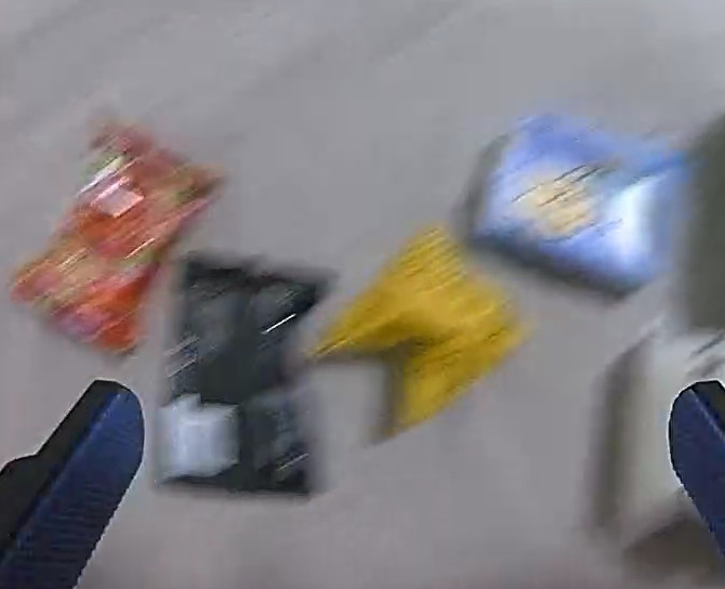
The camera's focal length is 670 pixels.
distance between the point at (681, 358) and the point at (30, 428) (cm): 36.2
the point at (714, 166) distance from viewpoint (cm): 35.4
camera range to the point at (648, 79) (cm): 36.5
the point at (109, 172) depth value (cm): 34.9
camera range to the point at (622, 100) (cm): 36.4
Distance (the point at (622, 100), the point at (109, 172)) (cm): 30.2
